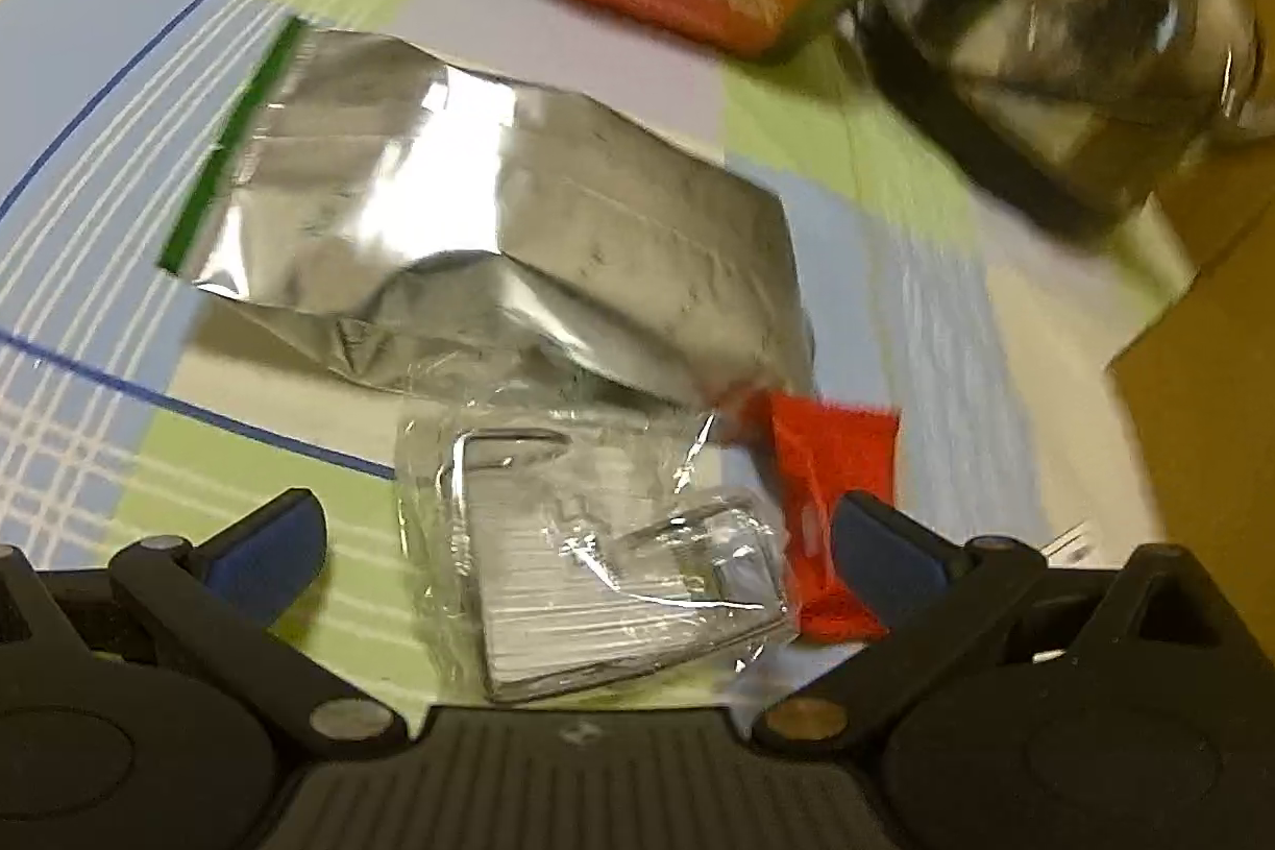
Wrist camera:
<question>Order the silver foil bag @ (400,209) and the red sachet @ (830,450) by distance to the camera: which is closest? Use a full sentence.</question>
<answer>In the comparison between the silver foil bag @ (400,209) and the red sachet @ (830,450), the closer to the camera is the silver foil bag.</answer>
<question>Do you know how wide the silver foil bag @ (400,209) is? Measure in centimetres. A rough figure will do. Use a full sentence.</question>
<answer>The breadth of the silver foil bag @ (400,209) is about 7 centimetres.</answer>
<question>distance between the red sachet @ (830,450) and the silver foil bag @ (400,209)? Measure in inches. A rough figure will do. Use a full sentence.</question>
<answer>The Euclidean distance from the red sachet @ (830,450) to the silver foil bag @ (400,209) measures 5 inches.</answer>
